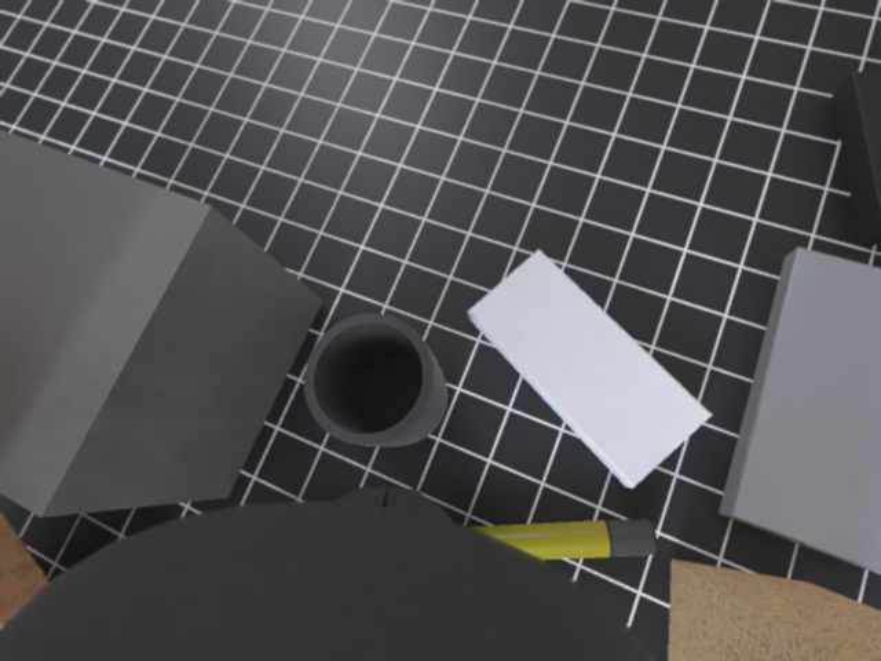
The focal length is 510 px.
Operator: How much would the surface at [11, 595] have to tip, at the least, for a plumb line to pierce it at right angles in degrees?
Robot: 90
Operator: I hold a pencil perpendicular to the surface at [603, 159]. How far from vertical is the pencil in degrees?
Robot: 0
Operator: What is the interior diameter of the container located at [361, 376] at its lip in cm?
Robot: 3
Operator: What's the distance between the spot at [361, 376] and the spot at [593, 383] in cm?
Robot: 7
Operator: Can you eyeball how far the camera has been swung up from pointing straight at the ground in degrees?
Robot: 17
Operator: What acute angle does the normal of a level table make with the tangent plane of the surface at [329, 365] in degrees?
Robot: 1
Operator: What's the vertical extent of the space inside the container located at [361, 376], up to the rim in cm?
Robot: 4
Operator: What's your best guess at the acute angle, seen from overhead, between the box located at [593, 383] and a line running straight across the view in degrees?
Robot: 50
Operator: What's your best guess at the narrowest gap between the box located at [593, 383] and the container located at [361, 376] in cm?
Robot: 2
